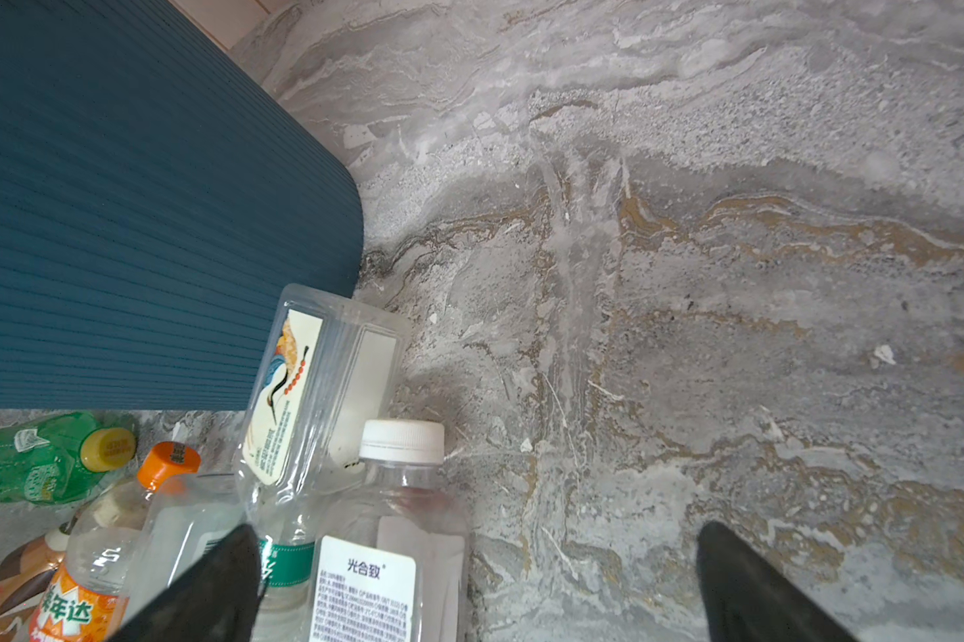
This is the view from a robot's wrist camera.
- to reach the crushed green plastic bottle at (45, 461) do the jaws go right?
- No.
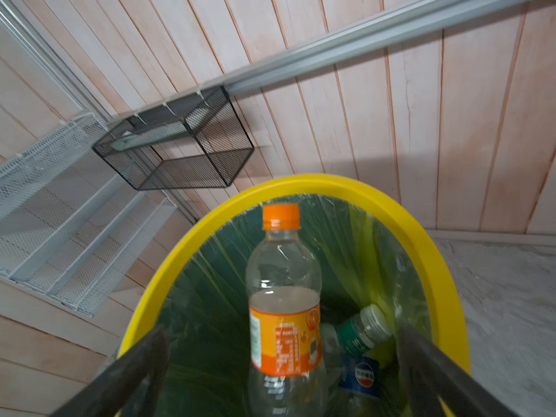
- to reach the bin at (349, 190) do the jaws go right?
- Yes.
